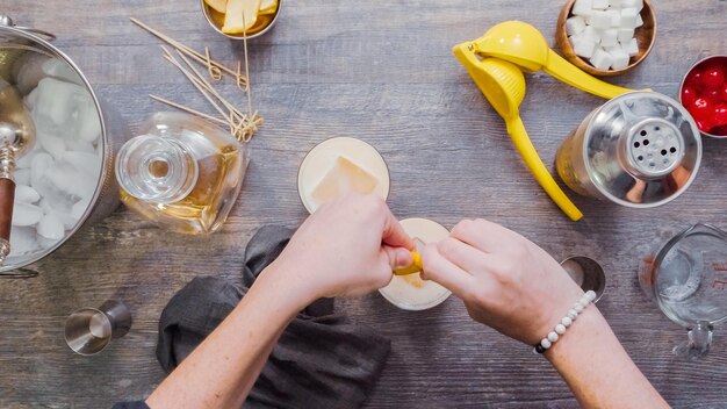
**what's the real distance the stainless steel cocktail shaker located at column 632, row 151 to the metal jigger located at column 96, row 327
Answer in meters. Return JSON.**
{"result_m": 0.504}

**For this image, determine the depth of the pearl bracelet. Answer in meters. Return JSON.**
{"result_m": 0.752}

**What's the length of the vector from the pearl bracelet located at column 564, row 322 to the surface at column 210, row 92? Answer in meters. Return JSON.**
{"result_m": 0.386}

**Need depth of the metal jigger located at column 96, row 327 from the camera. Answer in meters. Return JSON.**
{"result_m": 0.887}

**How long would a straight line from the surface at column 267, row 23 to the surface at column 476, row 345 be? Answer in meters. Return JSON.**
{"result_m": 0.355}

